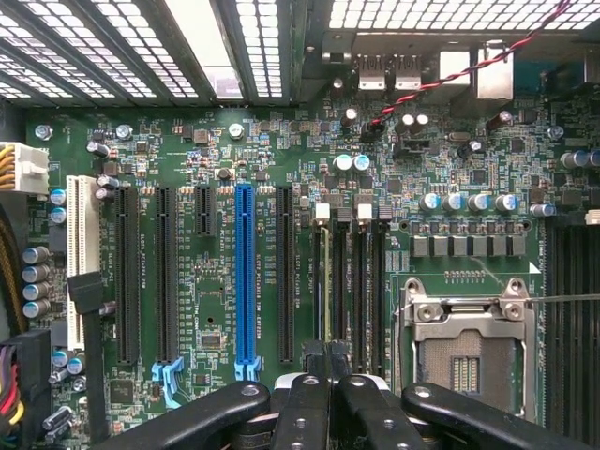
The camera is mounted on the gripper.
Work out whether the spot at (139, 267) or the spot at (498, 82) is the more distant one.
spot at (139, 267)
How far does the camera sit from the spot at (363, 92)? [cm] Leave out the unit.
18.4
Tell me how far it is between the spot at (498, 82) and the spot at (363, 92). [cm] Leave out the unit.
6.1
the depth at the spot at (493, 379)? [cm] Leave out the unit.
19.5
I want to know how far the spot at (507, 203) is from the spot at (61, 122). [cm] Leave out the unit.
23.7
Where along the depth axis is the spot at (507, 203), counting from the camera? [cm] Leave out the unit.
19.0
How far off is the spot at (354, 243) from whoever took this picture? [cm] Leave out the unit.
19.2
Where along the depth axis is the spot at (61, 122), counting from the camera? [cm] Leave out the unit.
19.2
